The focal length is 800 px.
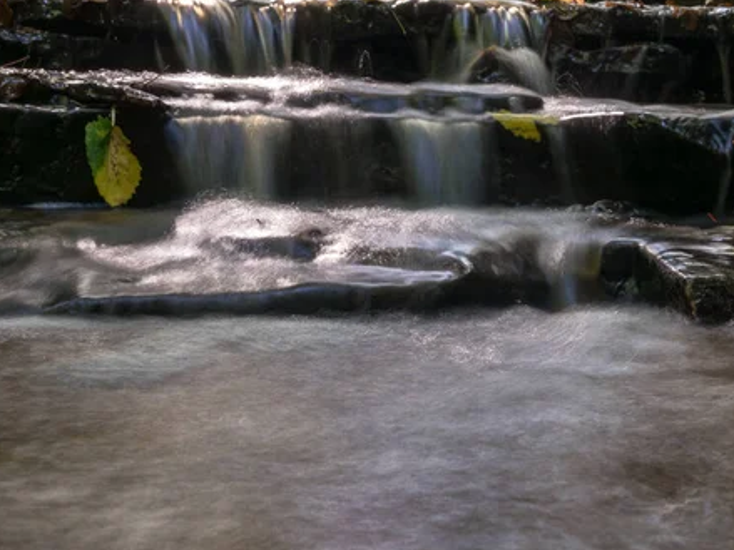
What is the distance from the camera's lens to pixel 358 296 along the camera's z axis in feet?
10.9

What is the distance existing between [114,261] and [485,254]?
1.72m

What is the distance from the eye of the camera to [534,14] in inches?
292

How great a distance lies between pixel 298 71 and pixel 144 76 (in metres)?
1.60

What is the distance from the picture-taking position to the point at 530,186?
5.12 m

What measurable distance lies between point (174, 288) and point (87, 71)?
3.64 m

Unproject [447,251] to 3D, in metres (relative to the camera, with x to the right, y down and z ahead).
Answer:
(0.38, -0.11, 3.79)

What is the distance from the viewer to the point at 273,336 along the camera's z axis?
3.00 m

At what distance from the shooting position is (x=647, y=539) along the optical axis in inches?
60.5

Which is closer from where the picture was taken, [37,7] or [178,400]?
[178,400]

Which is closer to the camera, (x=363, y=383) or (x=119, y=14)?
(x=363, y=383)

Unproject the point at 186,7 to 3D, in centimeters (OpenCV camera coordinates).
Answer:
(-151, -224, 674)

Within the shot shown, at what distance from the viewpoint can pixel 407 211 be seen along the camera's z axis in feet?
15.6

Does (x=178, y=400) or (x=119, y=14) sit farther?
(x=119, y=14)

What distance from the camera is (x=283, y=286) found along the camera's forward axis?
337cm

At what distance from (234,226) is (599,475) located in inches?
109

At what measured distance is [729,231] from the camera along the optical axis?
4306 millimetres

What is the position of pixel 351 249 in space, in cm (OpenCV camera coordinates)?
(-7, -12, 383)

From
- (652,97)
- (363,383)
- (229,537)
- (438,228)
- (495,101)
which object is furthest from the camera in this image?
(652,97)

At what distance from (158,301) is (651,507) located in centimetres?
214

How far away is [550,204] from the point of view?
5.15 metres

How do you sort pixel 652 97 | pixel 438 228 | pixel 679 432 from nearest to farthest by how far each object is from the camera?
pixel 679 432, pixel 438 228, pixel 652 97

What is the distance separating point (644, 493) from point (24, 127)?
4.11 meters
